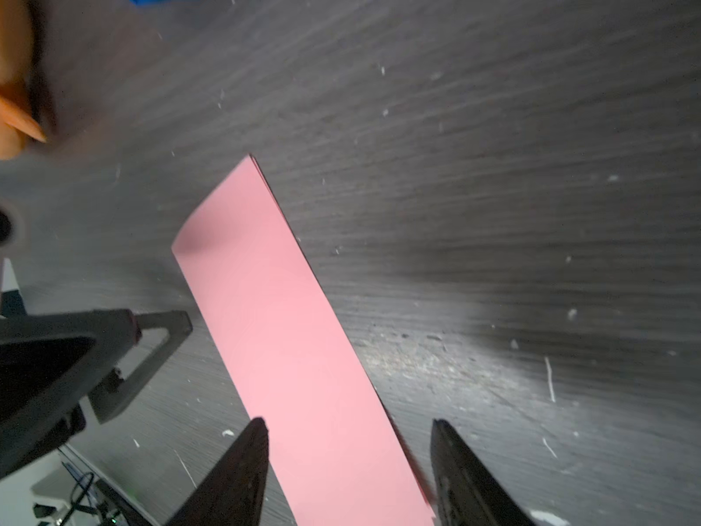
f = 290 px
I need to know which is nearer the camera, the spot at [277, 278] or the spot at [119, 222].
The spot at [277, 278].
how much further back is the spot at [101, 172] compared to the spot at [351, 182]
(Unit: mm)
Around 119 millimetres.
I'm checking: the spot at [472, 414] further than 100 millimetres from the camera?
Yes.
